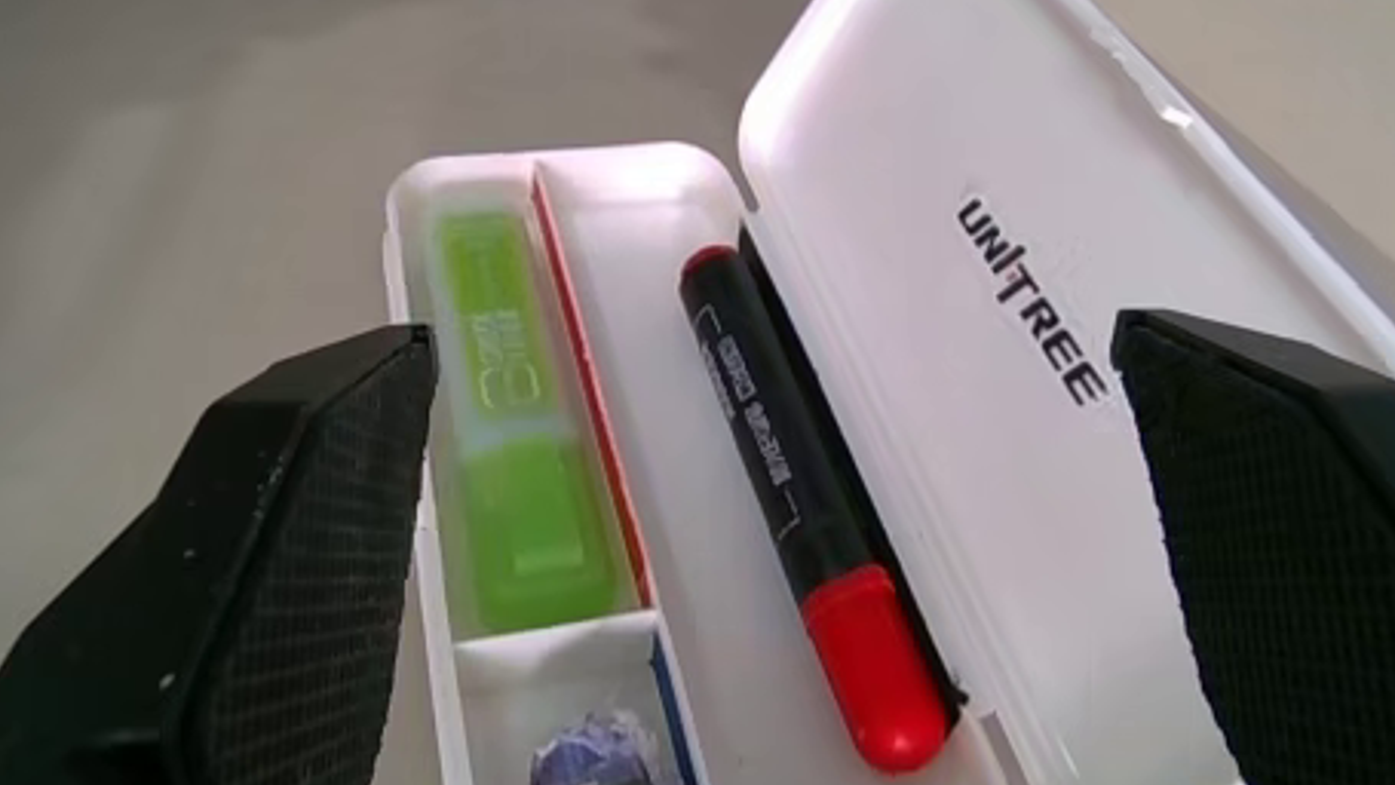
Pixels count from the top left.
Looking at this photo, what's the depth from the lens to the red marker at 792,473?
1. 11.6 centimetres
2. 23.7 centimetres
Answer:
2
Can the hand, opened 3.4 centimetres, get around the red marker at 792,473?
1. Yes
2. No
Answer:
1
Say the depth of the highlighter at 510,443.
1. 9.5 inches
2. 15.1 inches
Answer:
1
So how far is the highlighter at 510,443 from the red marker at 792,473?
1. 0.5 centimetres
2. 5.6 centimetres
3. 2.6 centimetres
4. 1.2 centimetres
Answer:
2
